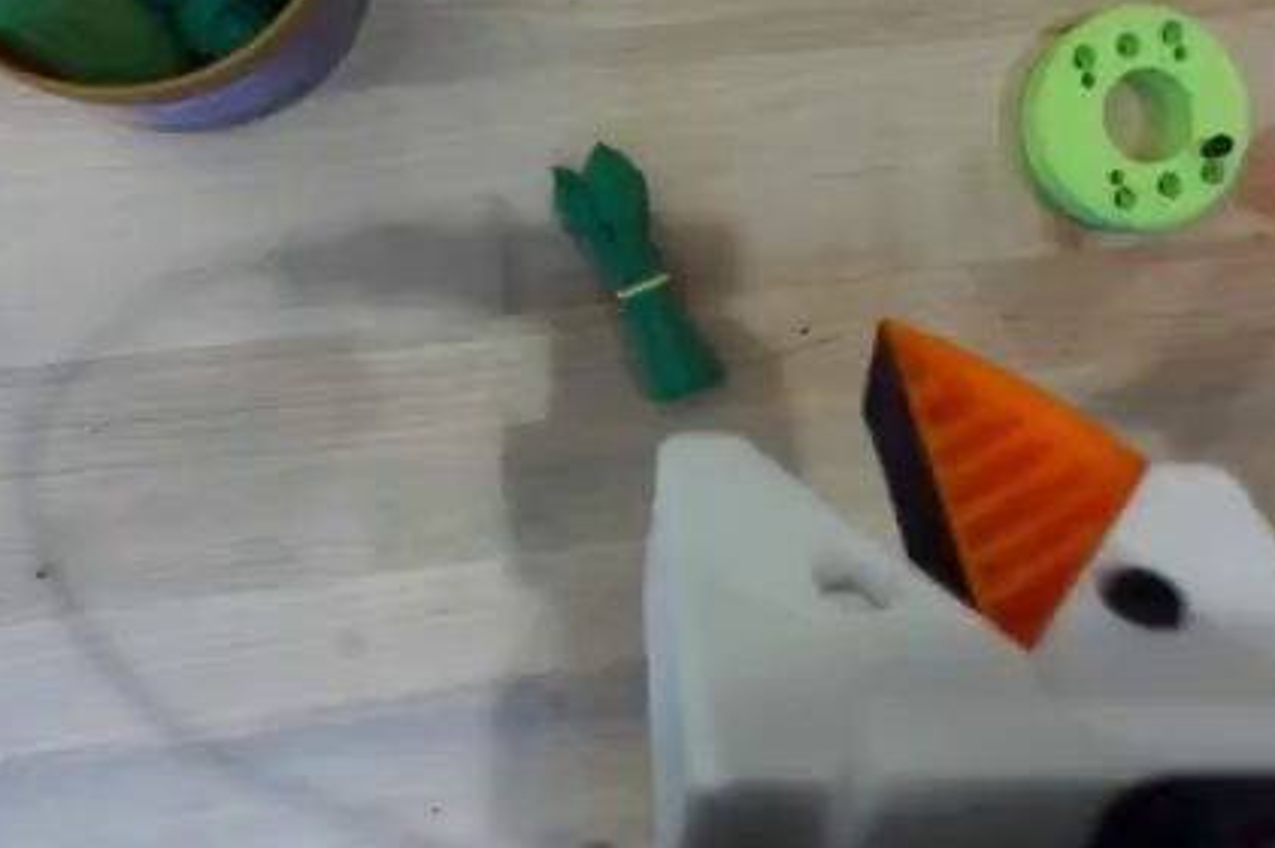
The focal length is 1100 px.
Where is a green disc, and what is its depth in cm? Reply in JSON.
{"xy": [1146, 186], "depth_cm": 43.4}
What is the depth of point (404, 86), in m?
0.421
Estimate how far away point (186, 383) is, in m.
0.408
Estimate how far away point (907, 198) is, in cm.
44.3
